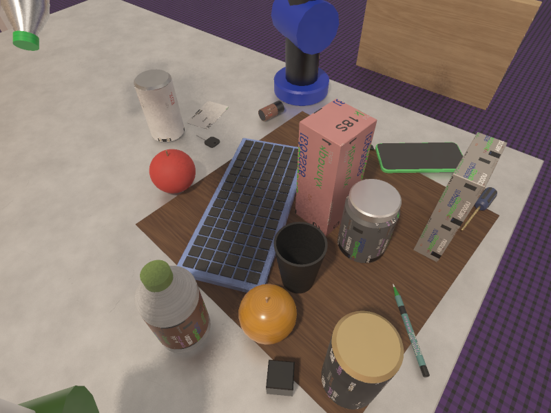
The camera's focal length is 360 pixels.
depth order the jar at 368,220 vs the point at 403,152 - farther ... The point at 403,152
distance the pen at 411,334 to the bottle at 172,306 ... 29.3 centimetres
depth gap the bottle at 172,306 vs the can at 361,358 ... 4.9 centimetres
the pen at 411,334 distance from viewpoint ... 44.8 centimetres
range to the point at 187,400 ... 41.3 centimetres
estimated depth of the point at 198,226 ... 55.2 centimetres
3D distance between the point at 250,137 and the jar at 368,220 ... 35.0 centimetres
